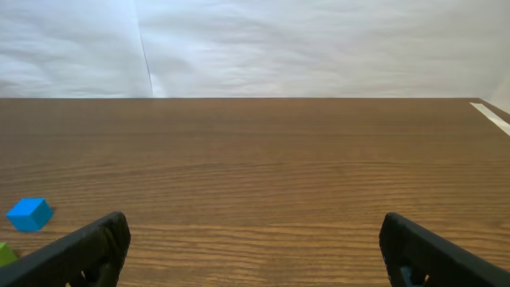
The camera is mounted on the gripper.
Question: Along the approach direction, how far is the blue cube near <29, 215> past the fingertips?
Answer: 14.2 cm

Question: Work out how far left or right the blue cube near <29, 215> is from the claw.
Answer: left: 25.6 cm

